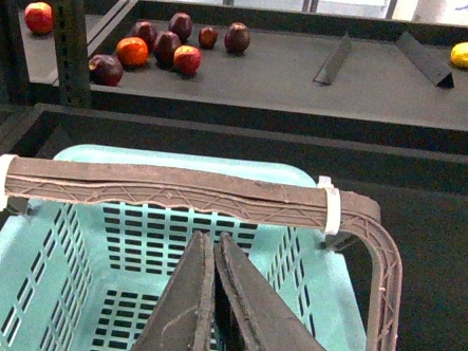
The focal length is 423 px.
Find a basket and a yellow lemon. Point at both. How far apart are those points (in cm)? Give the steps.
Basket: at (46, 277), depth ≈ 40.7 cm
Yellow lemon: at (465, 54), depth ≈ 120.9 cm
Offset in the image plane ≈ 105.1 cm
Depth offset = 120.9 - 40.7 = 80.2 cm
Distance = sqrt(offset in the image plane^2 + depth offset^2) = sqrt(105.1^2 + 80.2^2) = 132.2 cm
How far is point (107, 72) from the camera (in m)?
0.989
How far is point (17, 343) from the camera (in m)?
0.350
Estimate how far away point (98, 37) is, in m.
1.152
